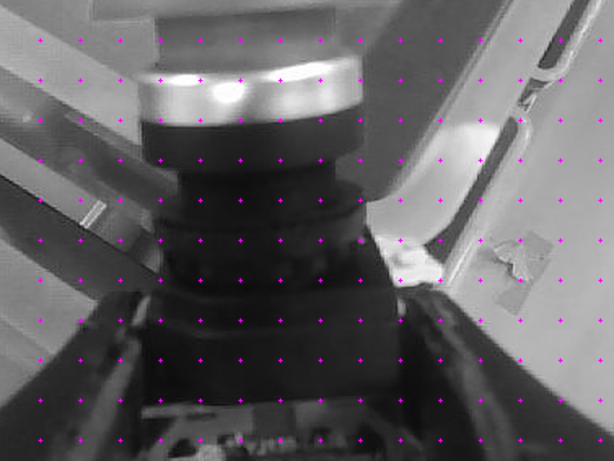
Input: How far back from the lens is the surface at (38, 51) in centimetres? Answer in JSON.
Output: {"result_cm": 22.1}
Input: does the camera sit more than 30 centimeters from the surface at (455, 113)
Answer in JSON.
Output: {"result": false}
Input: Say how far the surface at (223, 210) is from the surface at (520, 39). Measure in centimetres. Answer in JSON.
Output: {"result_cm": 18.5}
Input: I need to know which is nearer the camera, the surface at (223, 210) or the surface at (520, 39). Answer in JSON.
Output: {"result": "surface at (223, 210)"}
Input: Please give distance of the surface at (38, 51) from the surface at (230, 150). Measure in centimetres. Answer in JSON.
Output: {"result_cm": 14.5}
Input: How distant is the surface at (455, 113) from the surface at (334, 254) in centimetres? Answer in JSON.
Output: {"result_cm": 14.7}
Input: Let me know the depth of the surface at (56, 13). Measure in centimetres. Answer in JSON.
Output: {"result_cm": 38.7}
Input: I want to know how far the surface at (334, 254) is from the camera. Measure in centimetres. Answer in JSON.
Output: {"result_cm": 10.8}
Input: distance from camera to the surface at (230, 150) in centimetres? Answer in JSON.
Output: {"result_cm": 9.8}
